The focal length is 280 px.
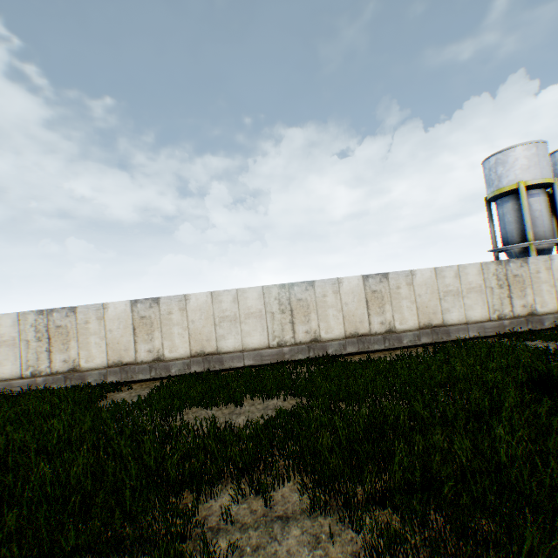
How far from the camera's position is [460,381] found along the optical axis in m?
7.75

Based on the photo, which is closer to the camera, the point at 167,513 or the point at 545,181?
the point at 167,513

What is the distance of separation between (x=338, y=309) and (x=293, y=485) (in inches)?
367

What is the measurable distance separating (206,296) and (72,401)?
20.1ft

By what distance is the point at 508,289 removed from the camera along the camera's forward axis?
1402 centimetres

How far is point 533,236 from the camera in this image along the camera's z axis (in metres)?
21.2

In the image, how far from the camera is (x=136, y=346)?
41.9ft

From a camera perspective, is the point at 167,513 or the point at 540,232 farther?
the point at 540,232

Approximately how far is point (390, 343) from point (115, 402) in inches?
459

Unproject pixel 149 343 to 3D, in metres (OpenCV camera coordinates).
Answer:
(-5.95, 2.94, 12.81)

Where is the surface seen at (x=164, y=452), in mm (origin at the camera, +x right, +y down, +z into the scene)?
(-2173, 3281, 5289)

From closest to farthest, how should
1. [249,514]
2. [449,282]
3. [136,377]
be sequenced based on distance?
[249,514] < [136,377] < [449,282]

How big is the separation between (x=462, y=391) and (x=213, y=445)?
249 inches

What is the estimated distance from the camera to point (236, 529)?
396 centimetres

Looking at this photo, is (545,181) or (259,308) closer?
(259,308)

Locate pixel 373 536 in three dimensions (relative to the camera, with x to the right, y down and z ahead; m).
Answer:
(1.14, 3.09, 3.35)

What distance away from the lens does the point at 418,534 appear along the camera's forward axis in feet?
11.0

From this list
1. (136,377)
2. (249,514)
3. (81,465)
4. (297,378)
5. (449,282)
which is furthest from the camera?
(449,282)

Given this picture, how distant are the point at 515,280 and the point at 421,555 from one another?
15.4 metres

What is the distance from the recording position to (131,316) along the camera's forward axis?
42.1 ft

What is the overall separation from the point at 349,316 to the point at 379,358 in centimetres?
258

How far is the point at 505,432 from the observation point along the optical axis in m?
4.70

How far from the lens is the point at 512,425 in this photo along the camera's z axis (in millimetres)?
4801
